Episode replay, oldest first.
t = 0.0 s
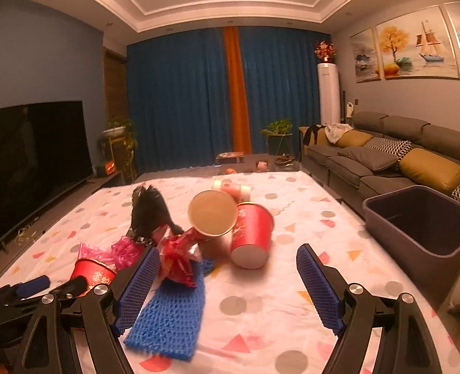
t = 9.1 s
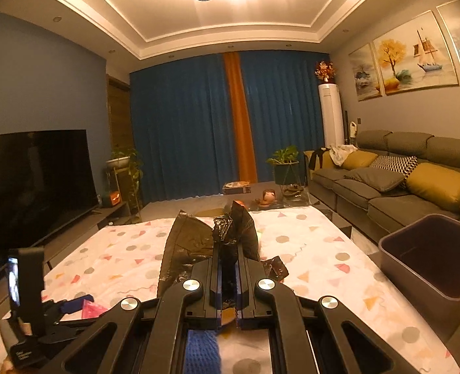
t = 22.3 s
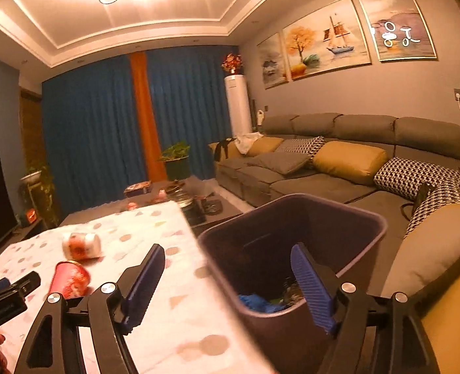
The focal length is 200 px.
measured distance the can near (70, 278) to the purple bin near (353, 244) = 0.444 m
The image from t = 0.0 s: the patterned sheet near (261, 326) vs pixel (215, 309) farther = Pixel (215, 309)
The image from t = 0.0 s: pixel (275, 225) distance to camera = 0.370 m
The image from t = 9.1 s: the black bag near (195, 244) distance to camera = 0.127 m
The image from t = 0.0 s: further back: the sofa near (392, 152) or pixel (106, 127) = Pixel (106, 127)
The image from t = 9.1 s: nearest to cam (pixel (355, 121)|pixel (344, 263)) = Pixel (344, 263)
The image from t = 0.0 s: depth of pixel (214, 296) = 0.223 m
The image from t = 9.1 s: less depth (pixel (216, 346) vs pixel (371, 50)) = Pixel (216, 346)
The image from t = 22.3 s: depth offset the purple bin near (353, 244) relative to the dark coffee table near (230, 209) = -0.839 m
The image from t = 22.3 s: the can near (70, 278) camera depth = 0.207 m
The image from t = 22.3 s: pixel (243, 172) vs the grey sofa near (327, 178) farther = Pixel (243, 172)
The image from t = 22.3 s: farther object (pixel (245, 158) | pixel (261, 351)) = Pixel (245, 158)
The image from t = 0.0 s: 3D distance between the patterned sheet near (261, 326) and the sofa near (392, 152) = 1.968 m
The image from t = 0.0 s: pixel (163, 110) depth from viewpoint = 3.024 m
